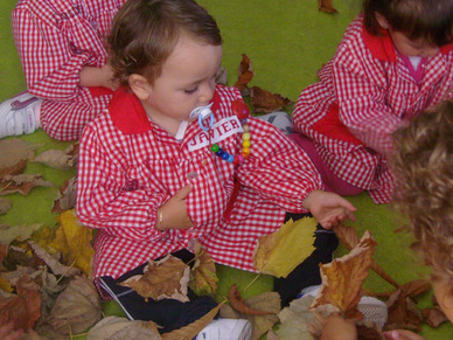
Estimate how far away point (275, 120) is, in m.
2.654
